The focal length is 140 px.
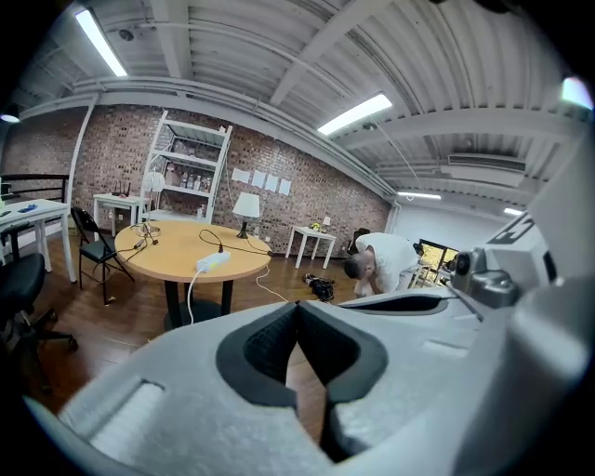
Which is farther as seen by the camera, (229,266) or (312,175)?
(312,175)

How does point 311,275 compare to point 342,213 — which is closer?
point 311,275

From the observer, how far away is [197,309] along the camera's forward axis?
106.7 cm

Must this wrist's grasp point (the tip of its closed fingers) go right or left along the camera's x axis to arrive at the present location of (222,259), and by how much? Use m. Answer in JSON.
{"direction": "left", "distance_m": 0.350}

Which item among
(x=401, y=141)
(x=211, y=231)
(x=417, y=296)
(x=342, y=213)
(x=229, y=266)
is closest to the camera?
(x=417, y=296)

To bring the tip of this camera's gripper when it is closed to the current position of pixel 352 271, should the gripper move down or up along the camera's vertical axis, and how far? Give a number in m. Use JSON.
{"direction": "down", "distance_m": 0.200}

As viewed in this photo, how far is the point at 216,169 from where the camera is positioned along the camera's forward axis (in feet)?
5.228

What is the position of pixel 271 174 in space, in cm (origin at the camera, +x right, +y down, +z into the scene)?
(-50.7, -119.5, 259.8)

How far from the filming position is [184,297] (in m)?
1.131

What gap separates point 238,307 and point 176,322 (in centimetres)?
69.5

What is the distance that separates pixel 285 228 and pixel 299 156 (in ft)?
5.202

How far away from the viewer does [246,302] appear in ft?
4.638

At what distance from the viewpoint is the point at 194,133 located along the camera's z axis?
4.889 feet

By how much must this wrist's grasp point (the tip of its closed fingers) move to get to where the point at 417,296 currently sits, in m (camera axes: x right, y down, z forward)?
(0.099, 0.000, -0.014)

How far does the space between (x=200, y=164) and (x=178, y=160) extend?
42.1 centimetres

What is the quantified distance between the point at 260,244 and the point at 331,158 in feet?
10.148

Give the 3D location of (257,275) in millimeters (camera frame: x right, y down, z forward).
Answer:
(-590, 611, 2047)

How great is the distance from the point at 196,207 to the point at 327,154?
3.030 metres

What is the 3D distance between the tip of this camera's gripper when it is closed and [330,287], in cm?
208.9

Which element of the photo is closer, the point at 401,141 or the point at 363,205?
the point at 401,141

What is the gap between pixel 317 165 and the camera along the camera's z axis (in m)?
3.039

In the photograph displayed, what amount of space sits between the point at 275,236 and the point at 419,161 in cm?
371.9

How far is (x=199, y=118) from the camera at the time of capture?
5.501 ft

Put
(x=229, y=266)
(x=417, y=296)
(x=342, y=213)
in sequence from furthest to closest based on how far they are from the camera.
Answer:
(x=342, y=213) → (x=229, y=266) → (x=417, y=296)

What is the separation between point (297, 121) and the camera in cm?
201.4

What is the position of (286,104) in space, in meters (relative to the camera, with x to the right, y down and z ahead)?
(-0.185, -2.390, 2.015)

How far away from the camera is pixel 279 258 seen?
298.0 cm
